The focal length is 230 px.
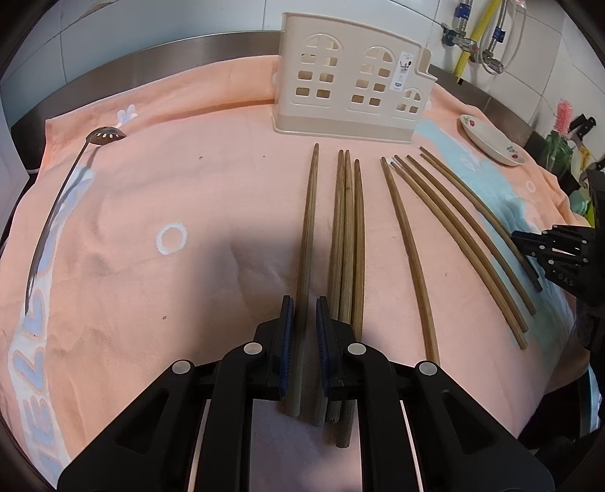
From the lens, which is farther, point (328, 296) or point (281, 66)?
point (281, 66)

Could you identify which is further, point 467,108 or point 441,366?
point 467,108

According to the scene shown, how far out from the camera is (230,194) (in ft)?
0.582

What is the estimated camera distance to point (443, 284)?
155 millimetres

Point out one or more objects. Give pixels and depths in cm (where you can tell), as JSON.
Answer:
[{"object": "cream plastic utensil holder", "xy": [348, 80], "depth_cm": 19.7}, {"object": "white flowered dish", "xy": [492, 140], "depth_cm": 38.5}, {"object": "metal slotted spoon", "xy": [106, 135]}]

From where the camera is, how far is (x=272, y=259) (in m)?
0.149

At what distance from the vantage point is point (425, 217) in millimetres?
195

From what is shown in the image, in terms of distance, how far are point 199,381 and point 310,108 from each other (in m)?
0.257

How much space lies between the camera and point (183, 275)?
0.436 feet

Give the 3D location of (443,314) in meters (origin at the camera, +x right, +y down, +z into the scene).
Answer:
(0.099, 0.050, 0.140)

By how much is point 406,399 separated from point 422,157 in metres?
0.293

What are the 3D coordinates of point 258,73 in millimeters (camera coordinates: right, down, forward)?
(-64, -238, 257)

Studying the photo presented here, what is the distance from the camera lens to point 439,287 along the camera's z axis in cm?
15.3

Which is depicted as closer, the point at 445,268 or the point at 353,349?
the point at 353,349

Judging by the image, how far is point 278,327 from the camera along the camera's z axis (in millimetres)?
92

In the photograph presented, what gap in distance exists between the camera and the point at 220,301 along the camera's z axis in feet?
0.419

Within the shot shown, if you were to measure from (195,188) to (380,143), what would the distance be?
22.3cm

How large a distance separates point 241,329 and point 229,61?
0.328 meters
